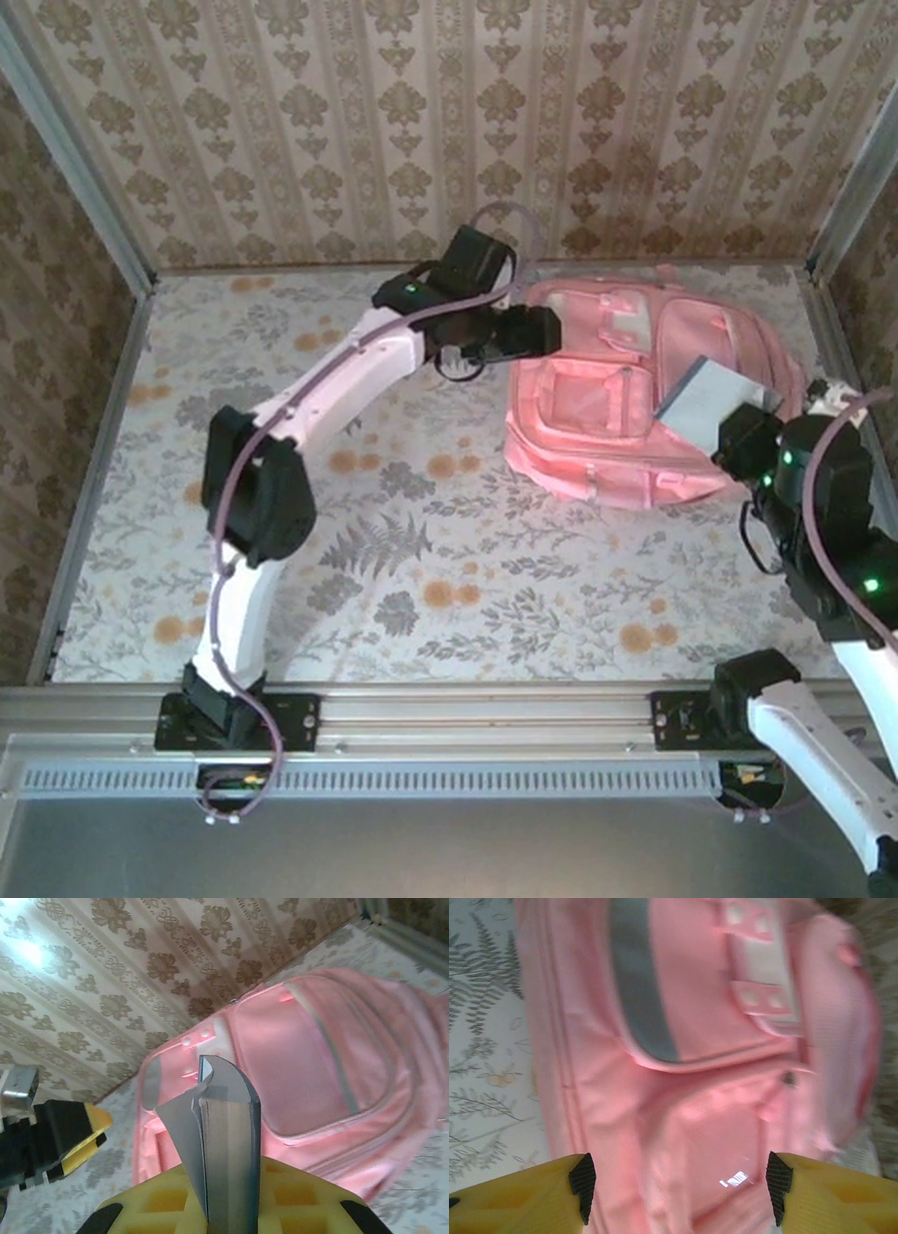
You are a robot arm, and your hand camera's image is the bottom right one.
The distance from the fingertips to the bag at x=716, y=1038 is 9.5 centimeters.
